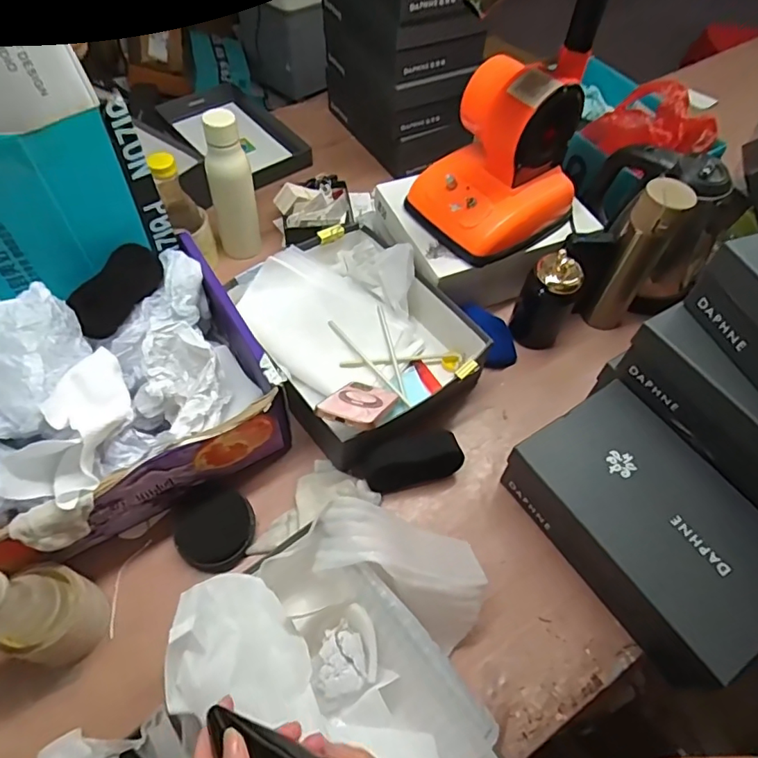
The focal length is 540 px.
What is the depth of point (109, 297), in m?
0.639
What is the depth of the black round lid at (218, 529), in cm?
63.7
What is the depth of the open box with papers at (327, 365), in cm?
75.6
